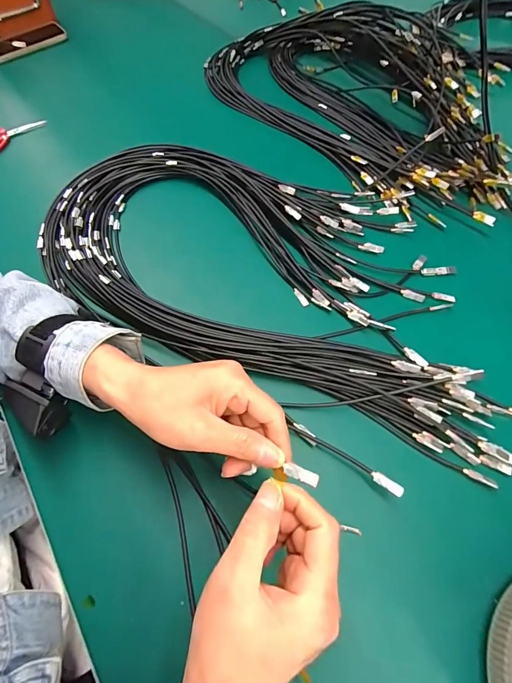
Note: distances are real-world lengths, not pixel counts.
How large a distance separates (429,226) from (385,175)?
0.304 feet

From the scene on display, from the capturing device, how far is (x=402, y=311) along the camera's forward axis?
0.419 m

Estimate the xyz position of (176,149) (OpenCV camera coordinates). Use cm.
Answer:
(-11.5, -27.9, 47.4)

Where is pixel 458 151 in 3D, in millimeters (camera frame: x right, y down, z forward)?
(280, -270, 506)

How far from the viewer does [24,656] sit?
0.244 m

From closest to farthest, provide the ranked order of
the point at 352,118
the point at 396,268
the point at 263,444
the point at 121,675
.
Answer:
the point at 263,444 < the point at 121,675 < the point at 396,268 < the point at 352,118

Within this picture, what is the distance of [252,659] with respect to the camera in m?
0.199

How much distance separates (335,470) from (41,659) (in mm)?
249

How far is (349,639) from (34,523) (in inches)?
11.44

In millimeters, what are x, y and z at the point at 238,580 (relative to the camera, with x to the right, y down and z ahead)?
(-11, 118, 206)

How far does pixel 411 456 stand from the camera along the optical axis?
36.1cm

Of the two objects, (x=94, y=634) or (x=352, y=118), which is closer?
(x=94, y=634)

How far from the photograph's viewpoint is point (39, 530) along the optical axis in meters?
0.360

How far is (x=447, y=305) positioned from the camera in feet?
1.377

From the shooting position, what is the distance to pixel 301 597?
7.98 inches

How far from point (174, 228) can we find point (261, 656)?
423mm

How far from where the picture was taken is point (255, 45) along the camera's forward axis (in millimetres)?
629

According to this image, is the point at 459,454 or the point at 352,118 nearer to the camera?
the point at 459,454

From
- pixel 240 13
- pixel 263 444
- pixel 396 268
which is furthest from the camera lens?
pixel 240 13

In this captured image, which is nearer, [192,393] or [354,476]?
[192,393]

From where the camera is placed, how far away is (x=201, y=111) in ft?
1.984

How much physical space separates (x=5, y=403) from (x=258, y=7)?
997 millimetres

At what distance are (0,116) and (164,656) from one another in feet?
2.823
